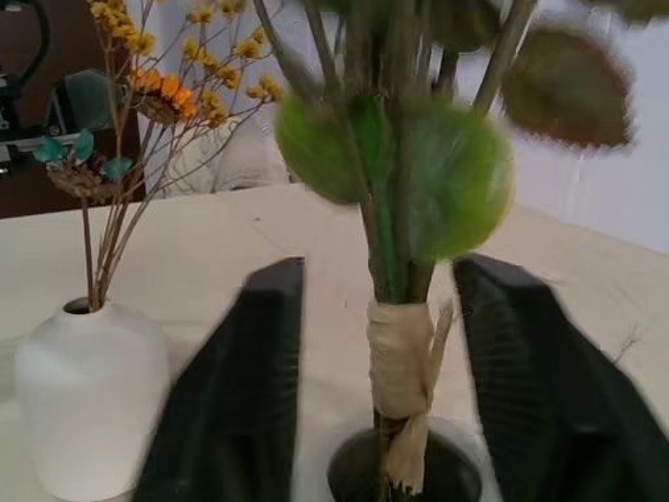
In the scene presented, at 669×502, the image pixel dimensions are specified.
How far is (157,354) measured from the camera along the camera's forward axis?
10.97 inches

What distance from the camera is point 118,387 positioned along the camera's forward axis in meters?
0.263

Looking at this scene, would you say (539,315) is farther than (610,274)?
No

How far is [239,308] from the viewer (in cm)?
8.8

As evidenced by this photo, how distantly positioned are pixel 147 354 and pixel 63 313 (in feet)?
0.150

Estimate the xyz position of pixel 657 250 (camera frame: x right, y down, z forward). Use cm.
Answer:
(40.8, -0.1, 64.8)

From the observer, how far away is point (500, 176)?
95 mm

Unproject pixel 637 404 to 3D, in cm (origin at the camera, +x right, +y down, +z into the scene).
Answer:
(3.8, 1.9, 6.5)

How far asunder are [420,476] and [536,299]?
0.070m

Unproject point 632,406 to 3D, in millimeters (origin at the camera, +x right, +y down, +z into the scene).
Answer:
(37, 19, 65)

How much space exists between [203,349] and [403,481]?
74 mm

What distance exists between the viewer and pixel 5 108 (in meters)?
0.264

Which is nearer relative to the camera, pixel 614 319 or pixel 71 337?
pixel 71 337

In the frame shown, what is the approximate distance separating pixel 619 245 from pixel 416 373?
0.714m

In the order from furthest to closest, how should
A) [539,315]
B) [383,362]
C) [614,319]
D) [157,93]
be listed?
[614,319] > [157,93] > [383,362] > [539,315]

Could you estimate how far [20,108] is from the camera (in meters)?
0.269

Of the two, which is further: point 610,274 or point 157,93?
point 610,274

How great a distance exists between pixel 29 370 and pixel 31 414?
1.03 inches

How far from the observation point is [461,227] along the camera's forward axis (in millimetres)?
93

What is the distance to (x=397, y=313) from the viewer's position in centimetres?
10.5

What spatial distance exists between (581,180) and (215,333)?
75.0 centimetres

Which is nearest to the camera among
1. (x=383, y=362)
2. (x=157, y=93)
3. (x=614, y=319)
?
(x=383, y=362)

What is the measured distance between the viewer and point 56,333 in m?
0.259
